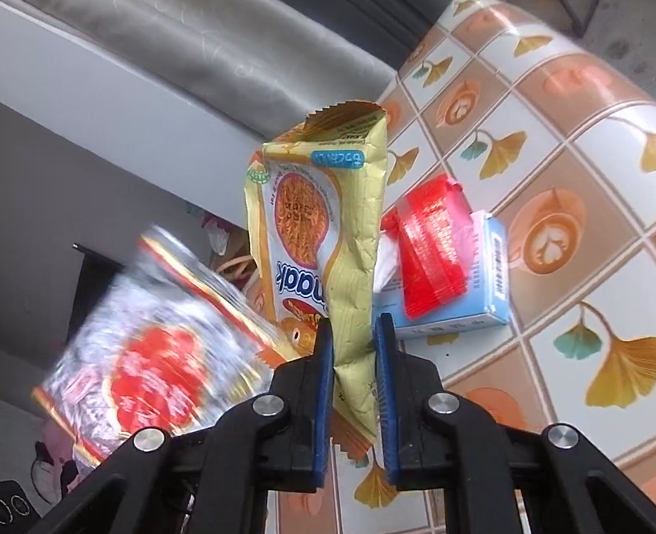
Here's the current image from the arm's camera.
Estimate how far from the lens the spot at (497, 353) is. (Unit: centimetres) 24 cm
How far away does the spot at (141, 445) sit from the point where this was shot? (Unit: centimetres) 7 cm
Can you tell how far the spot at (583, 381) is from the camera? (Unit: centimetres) 18 cm
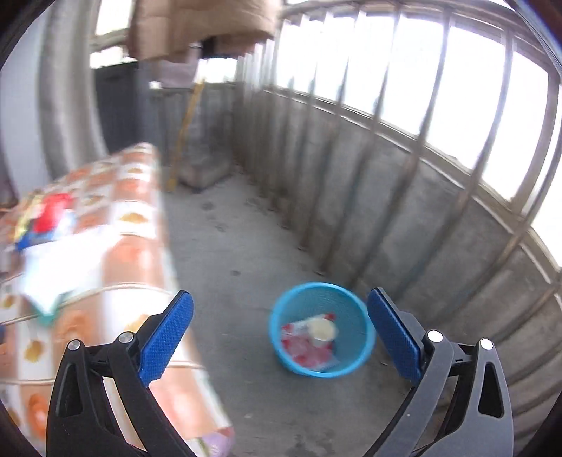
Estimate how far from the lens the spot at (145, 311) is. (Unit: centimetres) 20 cm
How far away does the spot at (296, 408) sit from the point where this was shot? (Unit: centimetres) 47 cm
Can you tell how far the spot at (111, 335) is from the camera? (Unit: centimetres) 15 cm
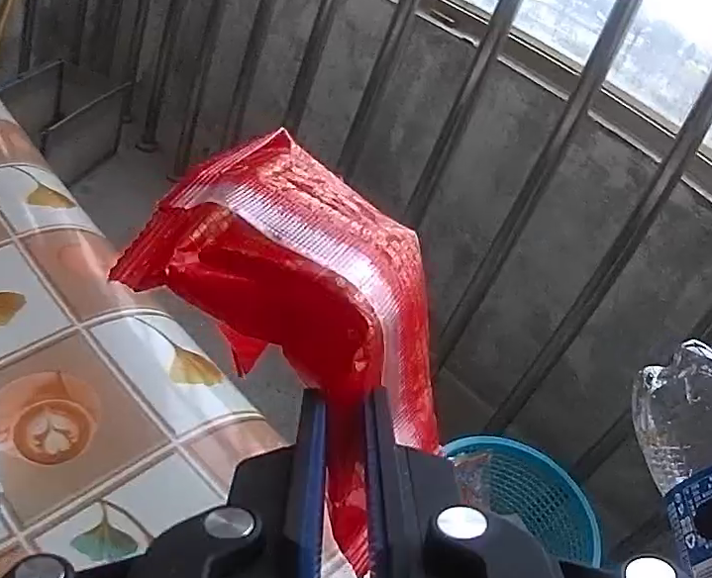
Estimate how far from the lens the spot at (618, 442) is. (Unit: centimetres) 79 cm
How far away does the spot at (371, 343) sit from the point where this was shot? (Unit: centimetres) 12 cm
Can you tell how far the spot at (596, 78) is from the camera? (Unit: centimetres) 67 cm
